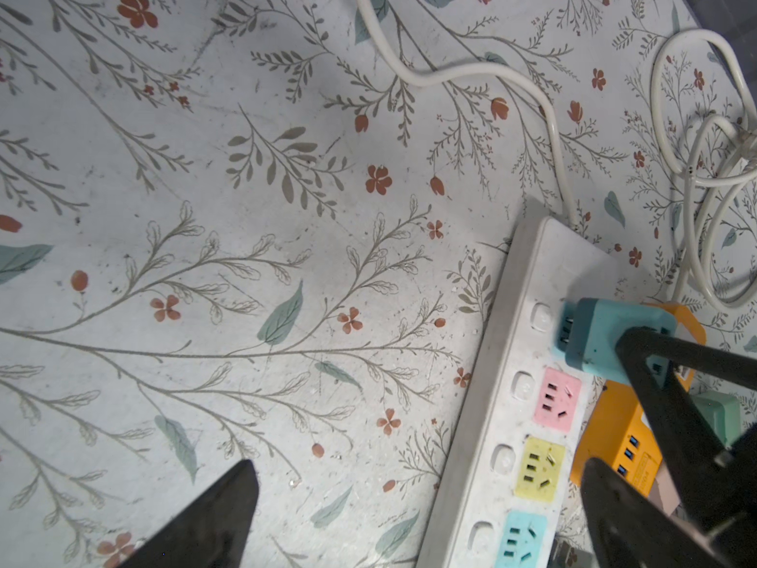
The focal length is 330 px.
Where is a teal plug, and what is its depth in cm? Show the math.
Location: (608, 337)
Edges: (602, 377), (623, 302)
Size in pixels = sqrt((623 - 602)**2 + (377 - 302)**2) = 78 px
Physical size ~ 4.1 cm
Distance = focal length * physical size / size in pixels = 330 * 4.1 / 78 = 17.3 cm
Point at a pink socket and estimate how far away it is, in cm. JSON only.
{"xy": [557, 399], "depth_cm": 21.2}
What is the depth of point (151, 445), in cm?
15.2
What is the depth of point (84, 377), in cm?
14.2
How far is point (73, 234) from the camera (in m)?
0.141
